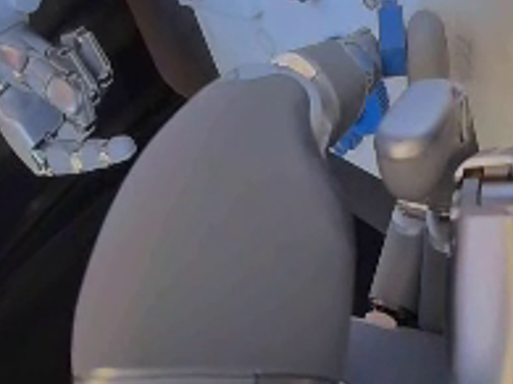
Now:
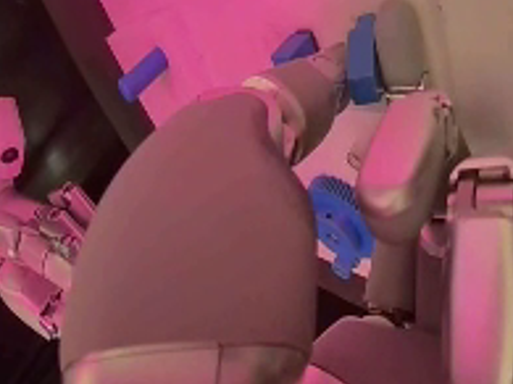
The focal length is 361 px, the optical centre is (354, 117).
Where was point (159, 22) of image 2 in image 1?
out of view
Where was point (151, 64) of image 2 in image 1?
out of view
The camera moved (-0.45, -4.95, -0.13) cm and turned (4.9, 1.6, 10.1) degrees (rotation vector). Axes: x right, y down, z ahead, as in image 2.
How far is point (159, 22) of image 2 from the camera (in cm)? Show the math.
Match in image 1: out of view, so can't triangulate
Depth by eye: about 22.5 cm
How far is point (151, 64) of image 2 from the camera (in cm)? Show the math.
Match in image 1: out of view, so can't triangulate
Depth by eye: about 23.2 cm
